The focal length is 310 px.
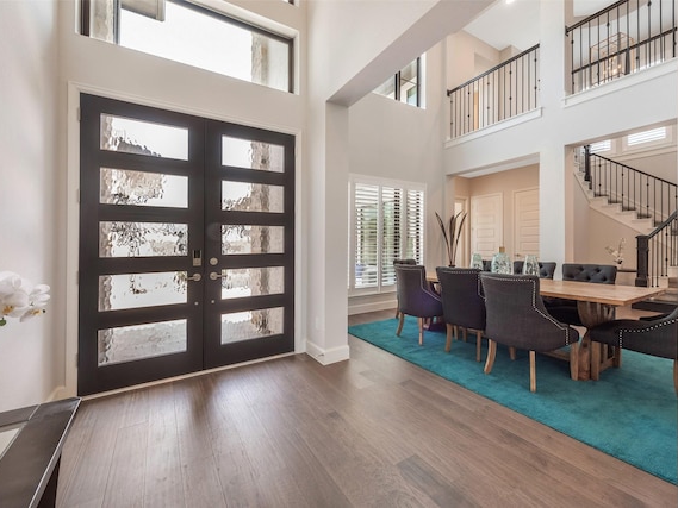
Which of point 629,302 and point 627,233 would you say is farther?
point 627,233

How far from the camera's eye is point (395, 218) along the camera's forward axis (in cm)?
546

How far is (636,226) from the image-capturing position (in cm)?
559

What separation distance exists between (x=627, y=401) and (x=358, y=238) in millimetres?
3655

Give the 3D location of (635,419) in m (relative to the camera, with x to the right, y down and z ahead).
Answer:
(1.96, 1.09, 2.00)

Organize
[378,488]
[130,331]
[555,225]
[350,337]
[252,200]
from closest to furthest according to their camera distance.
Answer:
[378,488]
[130,331]
[252,200]
[350,337]
[555,225]

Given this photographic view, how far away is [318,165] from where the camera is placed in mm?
3105

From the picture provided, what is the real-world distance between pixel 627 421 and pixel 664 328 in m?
0.72

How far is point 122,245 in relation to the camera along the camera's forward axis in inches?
100

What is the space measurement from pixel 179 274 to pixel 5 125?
143 centimetres

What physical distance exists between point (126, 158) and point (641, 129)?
5.89 meters

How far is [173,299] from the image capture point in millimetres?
2721

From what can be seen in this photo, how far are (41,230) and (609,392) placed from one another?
4.26 meters

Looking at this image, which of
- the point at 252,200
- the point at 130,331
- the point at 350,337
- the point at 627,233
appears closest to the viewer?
the point at 130,331

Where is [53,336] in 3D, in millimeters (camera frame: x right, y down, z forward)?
(-2072, 597, 2294)

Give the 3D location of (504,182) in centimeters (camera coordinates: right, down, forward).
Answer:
(404, -174, 747)

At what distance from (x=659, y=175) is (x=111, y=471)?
9.24 m

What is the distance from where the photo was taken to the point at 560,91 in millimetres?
4650

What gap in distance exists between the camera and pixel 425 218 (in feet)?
19.1

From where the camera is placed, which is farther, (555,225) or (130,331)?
(555,225)

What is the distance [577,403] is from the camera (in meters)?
2.22

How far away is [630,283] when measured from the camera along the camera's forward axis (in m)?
5.44

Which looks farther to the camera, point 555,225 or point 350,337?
point 555,225
